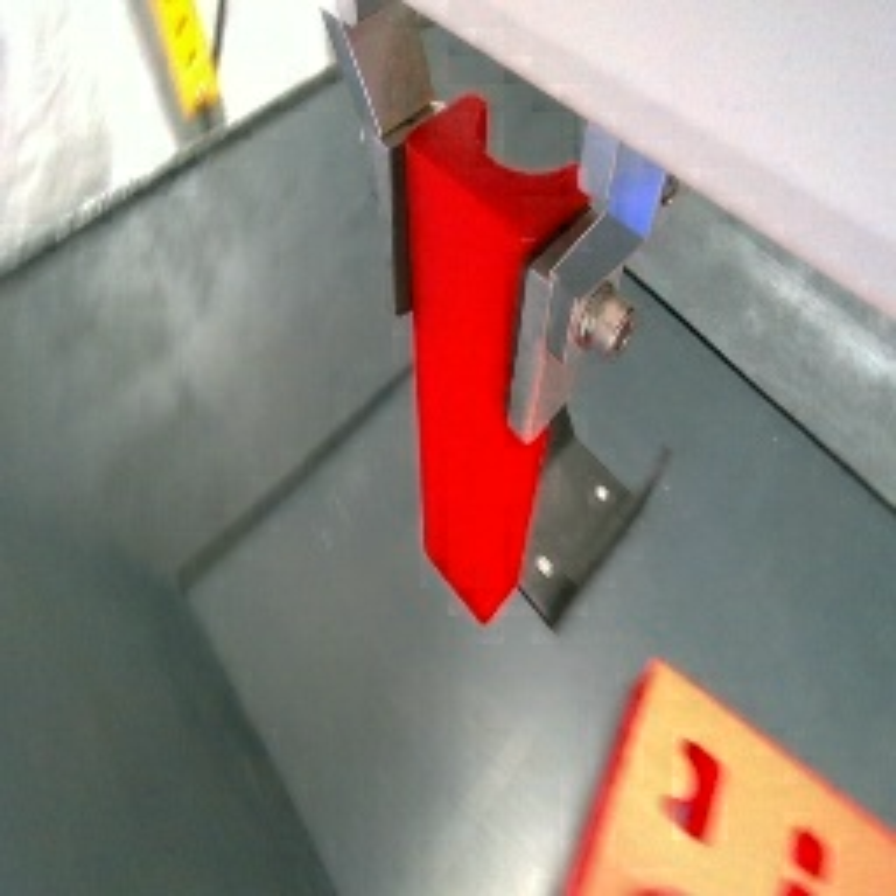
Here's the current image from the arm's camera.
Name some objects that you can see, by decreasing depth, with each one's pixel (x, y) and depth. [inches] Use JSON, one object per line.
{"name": "black metal bracket", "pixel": [582, 509], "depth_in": 18.5}
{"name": "yellow level tool", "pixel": [180, 26], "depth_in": 17.6}

